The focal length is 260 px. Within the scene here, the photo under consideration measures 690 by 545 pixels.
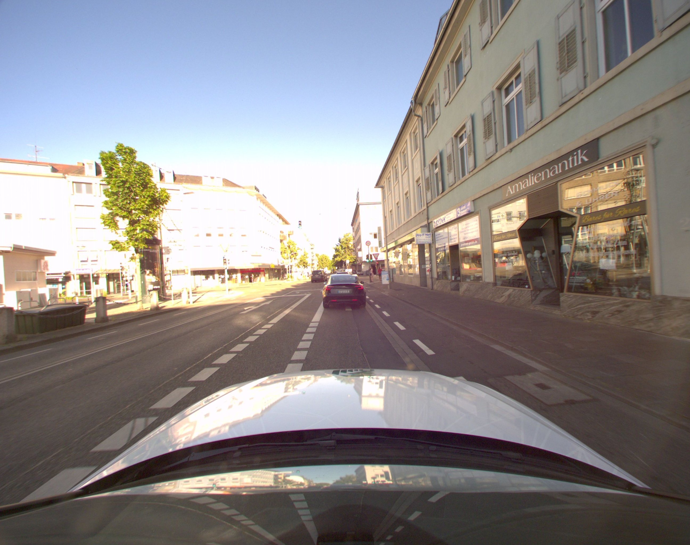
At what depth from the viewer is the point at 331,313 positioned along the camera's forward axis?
9790 millimetres

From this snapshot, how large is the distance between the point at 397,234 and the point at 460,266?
9.43 m

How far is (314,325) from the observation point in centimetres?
757

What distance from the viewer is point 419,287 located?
1770 cm

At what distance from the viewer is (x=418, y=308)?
9.47 metres

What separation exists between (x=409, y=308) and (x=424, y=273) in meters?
8.31

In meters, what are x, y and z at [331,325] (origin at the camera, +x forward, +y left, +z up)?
(7.50, 0.54, -1.56)

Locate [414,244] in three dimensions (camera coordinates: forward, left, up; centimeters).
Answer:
(1820, -458, 187)

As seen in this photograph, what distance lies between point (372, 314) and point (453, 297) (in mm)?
4309

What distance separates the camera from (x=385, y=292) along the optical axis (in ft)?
53.2

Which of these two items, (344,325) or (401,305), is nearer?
(344,325)

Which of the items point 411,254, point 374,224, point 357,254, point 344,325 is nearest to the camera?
point 344,325

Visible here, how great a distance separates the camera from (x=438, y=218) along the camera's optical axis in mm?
13342

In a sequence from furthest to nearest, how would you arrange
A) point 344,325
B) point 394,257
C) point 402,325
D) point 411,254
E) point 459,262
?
point 394,257 > point 411,254 > point 459,262 > point 344,325 > point 402,325

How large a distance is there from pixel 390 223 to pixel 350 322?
64.4 feet

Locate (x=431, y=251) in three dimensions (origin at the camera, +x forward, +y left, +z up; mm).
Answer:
(15084, -4773, 1121)

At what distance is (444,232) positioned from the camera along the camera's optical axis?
519 inches

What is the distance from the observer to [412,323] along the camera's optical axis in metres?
7.24

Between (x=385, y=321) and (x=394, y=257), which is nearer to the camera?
(x=385, y=321)

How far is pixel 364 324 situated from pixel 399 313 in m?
1.73

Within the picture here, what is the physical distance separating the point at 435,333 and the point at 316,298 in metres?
10.3

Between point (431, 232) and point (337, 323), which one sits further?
point (431, 232)

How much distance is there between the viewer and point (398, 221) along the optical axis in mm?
23143
